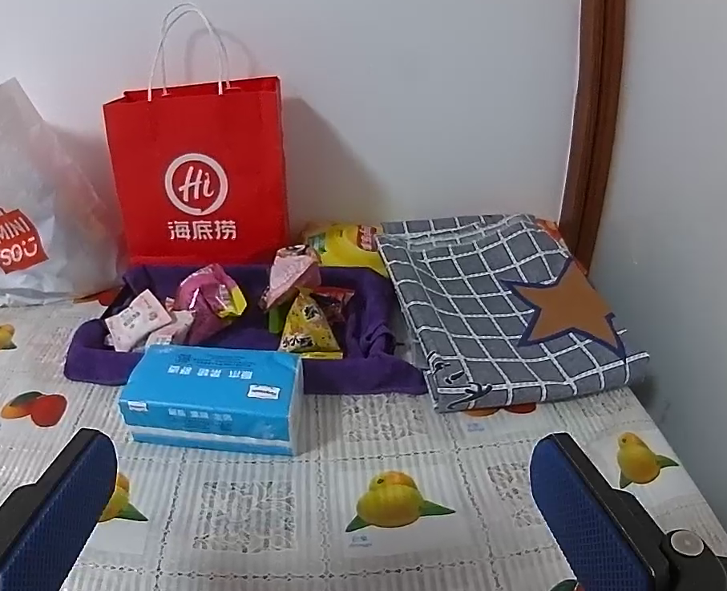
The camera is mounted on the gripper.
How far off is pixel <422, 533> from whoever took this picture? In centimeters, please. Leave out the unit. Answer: 34.6
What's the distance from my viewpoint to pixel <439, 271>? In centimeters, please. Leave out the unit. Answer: 65.1
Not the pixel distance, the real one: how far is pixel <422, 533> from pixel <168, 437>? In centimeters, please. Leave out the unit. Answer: 23.4
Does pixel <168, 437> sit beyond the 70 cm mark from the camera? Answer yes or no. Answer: no
